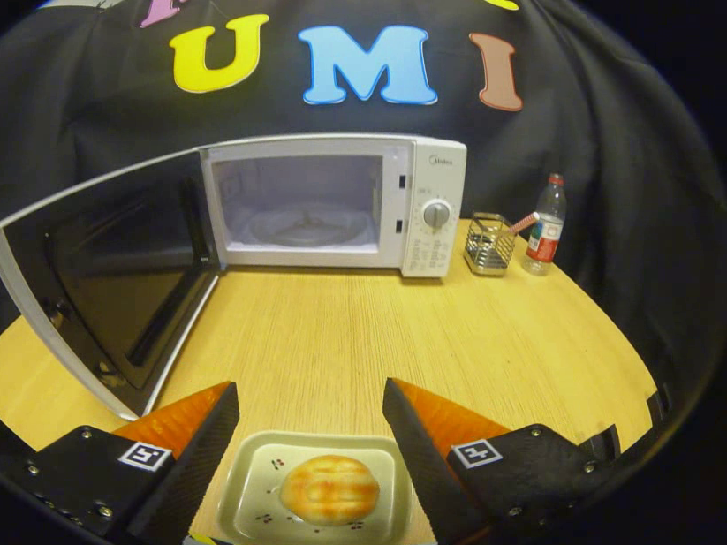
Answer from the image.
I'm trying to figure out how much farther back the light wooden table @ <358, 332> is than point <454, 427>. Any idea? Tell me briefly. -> About 25 cm.
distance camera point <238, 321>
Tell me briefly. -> Maybe 35 cm.
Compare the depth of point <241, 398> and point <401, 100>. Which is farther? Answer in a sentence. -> I think point <401, 100>.
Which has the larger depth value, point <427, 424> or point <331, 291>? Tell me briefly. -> Point <331, 291>, I'd say.
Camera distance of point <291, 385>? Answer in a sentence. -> It's roughly 27 cm from the lens.
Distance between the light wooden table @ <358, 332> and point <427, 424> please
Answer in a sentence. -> My estimate is 25 cm.
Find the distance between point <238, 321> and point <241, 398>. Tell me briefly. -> Somewhere around 14 cm.
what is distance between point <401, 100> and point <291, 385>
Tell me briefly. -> Straight line: 75 cm.
